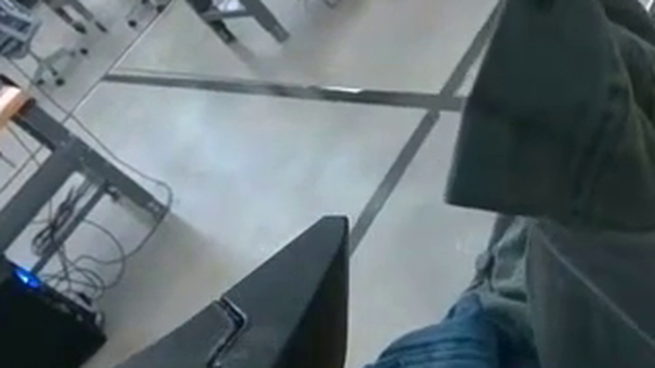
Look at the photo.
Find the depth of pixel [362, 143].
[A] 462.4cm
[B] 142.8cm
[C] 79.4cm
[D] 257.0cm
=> D
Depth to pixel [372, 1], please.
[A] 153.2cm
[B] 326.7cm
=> B
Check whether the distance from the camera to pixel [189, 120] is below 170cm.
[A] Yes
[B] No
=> B
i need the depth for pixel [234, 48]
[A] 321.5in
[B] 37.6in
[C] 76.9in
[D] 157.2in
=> D
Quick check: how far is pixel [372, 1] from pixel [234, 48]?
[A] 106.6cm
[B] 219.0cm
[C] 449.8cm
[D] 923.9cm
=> A
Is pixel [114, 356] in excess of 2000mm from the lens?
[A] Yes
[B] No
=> A
